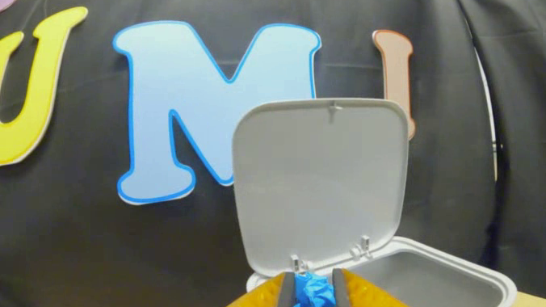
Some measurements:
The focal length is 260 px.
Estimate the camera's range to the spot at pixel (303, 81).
about 18.6in
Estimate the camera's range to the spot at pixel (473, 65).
about 26.0in
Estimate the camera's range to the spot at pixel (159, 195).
about 15.5in
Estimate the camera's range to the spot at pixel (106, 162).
about 14.5in
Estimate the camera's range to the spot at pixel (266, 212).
about 9.8in
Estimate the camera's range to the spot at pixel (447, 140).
about 25.7in
